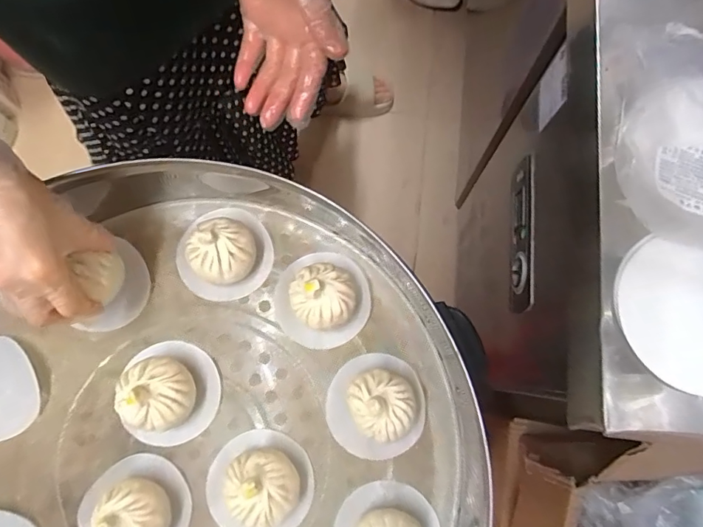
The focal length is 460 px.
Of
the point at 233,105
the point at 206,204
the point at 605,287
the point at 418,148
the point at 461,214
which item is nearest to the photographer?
the point at 605,287

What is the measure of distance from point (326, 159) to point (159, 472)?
872 mm

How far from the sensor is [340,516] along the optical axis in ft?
1.39

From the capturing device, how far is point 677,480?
428mm

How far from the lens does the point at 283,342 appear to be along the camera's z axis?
1.512 ft

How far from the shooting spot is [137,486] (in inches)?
15.62

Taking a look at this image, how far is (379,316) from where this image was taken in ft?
1.54

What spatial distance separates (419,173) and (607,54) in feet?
2.78

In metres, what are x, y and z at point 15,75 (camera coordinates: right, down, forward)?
(-0.859, -0.481, 1.200)

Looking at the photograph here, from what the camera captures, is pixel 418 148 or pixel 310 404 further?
pixel 418 148

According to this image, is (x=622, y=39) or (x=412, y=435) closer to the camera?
(x=622, y=39)

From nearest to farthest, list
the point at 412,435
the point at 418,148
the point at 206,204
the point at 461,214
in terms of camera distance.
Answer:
1. the point at 412,435
2. the point at 206,204
3. the point at 461,214
4. the point at 418,148

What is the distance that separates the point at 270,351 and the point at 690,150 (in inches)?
14.74

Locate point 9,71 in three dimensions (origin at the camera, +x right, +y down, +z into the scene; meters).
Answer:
(-0.868, -0.487, 1.191)

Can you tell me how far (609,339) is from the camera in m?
0.27

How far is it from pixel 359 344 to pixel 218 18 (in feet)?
1.52

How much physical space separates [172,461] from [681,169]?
47.0 centimetres

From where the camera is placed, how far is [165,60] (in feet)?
1.89

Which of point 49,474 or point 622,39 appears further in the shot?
point 49,474

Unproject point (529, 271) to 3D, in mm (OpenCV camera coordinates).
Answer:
(179, 9, 462)

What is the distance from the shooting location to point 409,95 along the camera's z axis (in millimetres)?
1214

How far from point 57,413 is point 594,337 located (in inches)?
18.51

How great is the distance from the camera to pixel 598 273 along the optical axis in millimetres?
278
